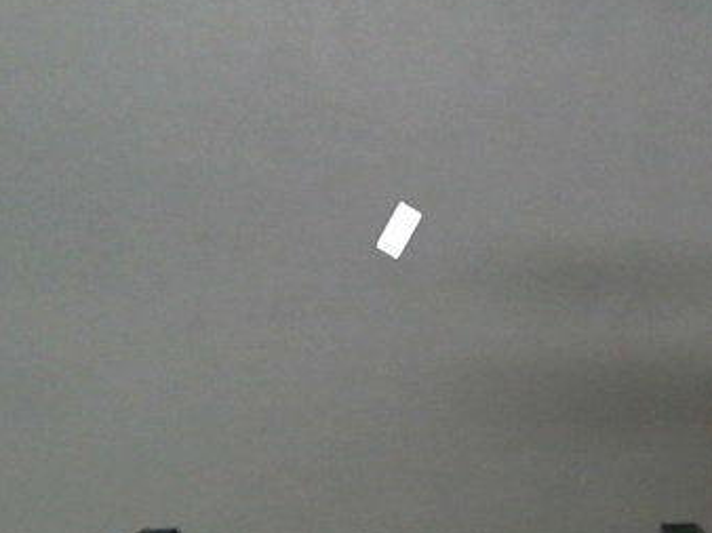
**What's the distance to point (515,462) from the camera position (inches)? A rough figure will do.**
The camera is 24 inches from point (515,462).

**Point (335,241) to point (228,241), how far (inches)? A rough figure will do.**
roughly 3 inches

**Estimate the distance that separates point (515,462) and point (449,178). In inches, please. A rough figure will do.**
9 inches or so.

